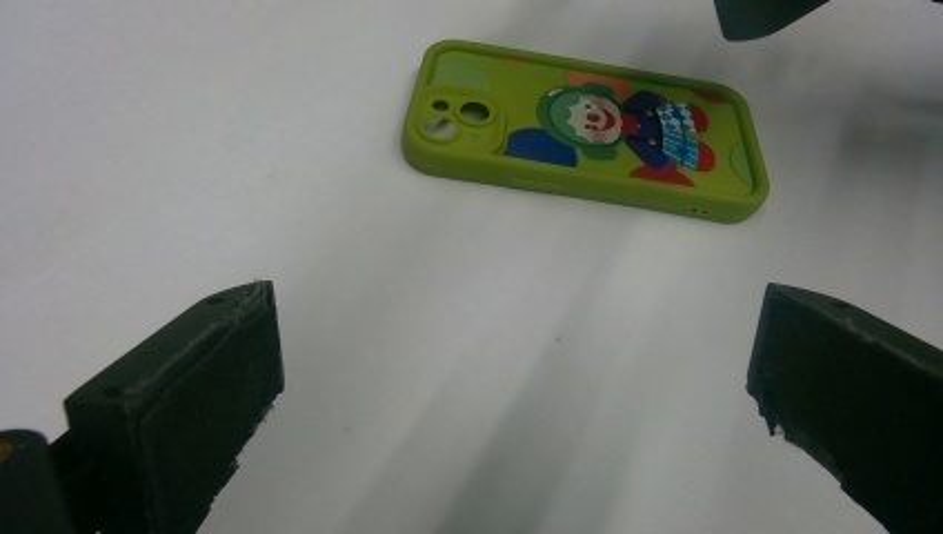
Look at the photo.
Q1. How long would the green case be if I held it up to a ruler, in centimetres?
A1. Probably 14.9 centimetres.

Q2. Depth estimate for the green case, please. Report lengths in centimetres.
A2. Close to 20.3 centimetres.

